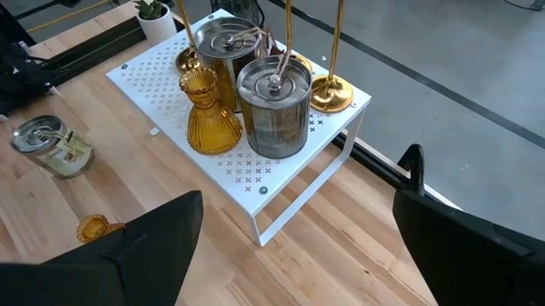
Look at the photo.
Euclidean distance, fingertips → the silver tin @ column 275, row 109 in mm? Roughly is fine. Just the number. 162
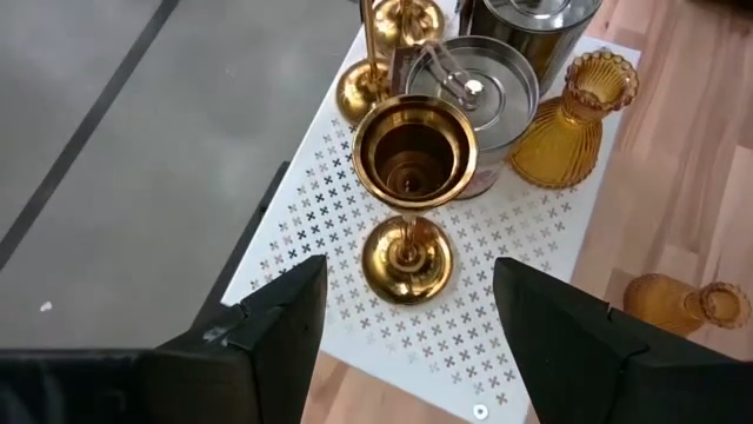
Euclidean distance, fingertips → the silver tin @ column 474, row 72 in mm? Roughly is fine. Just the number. 163
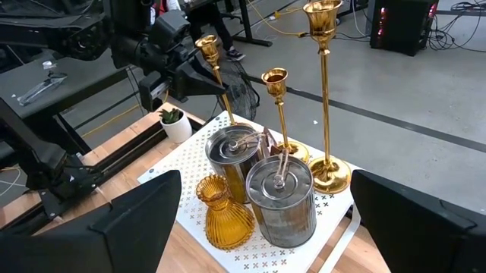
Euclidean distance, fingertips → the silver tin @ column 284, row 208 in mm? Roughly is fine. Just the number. 154
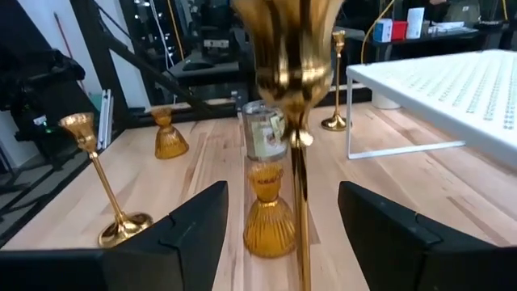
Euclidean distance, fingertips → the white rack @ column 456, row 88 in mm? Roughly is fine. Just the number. 243
